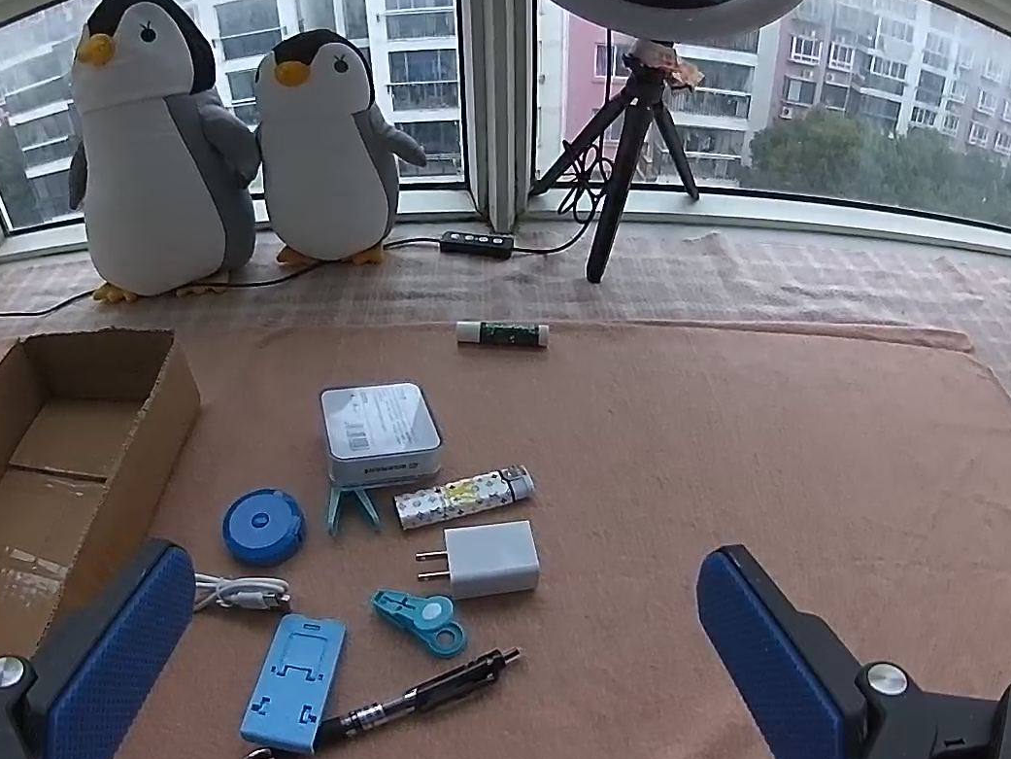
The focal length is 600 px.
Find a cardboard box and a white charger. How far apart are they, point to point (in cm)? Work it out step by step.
Cardboard box: at (44, 486), depth ~ 36.7 cm
White charger: at (491, 556), depth ~ 30.3 cm
Difference across the image ~ 32.1 cm
Depth difference = 36.7 - 30.3 = 6.4 cm
Distance = sqrt(difference across the image**2 + depth difference**2) = sqrt(32.1**2 + 6.4**2) = 32.7 cm
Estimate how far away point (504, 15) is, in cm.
45.2
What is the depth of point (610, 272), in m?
0.538
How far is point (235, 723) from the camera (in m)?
0.255
